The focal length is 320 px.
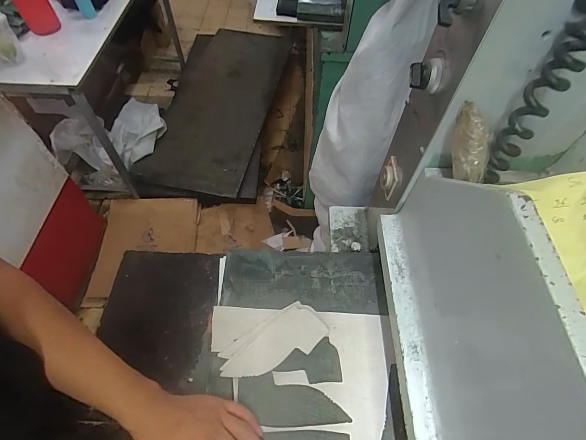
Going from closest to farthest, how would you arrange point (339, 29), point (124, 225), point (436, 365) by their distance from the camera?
point (436, 365) → point (339, 29) → point (124, 225)

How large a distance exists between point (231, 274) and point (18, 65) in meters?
1.51

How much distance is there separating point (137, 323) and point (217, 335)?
133 millimetres

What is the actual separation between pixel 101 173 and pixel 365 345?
199.9cm

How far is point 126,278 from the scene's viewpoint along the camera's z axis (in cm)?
53.0

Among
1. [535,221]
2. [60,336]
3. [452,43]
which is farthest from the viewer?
[60,336]

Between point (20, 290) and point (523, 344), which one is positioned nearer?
point (20, 290)

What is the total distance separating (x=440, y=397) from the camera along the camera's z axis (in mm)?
448

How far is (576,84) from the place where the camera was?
295mm

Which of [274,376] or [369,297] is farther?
[369,297]

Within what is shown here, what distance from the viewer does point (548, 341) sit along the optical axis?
41.3cm

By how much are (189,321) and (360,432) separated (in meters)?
0.28

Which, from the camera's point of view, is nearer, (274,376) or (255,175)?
(274,376)

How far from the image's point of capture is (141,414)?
0.36 meters

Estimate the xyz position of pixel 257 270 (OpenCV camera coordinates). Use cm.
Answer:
(-5.6, 8.2, 52.3)

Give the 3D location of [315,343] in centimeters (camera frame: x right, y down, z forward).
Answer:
(3.0, 17.0, 44.9)

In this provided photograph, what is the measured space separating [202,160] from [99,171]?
24.65 inches

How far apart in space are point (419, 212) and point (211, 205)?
149.6 centimetres

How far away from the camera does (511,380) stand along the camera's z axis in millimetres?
421

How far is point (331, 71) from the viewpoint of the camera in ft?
3.49

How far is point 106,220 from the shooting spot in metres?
1.76

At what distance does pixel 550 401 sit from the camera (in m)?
0.39

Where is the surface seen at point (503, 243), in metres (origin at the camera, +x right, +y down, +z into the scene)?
(0.293, 0.033, 0.453)
